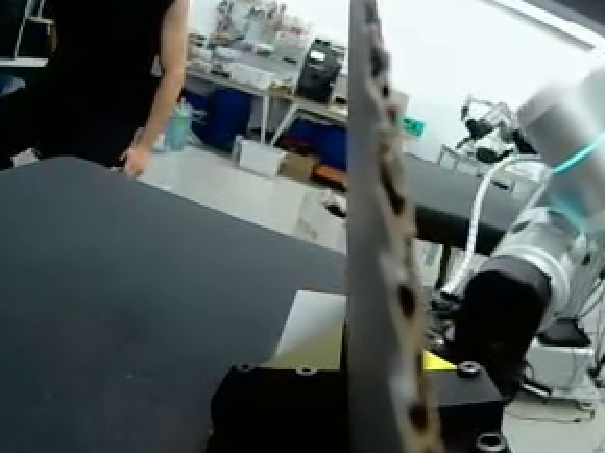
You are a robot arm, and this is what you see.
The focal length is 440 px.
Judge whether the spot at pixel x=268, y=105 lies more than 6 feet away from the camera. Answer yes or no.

Yes

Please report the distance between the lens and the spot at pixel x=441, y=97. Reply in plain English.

Somewhere near 15.1 feet.

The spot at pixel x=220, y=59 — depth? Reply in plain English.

It's about 14.9 feet away.

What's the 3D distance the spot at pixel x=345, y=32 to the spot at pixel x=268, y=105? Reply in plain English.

Just about 4.0 feet.

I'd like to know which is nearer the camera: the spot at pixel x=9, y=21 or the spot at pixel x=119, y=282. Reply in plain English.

Should be the spot at pixel x=119, y=282.

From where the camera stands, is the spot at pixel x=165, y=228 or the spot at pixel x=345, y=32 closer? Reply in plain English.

The nearer one is the spot at pixel x=165, y=228.

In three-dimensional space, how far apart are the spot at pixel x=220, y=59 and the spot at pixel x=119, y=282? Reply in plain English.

Around 14.9 feet.

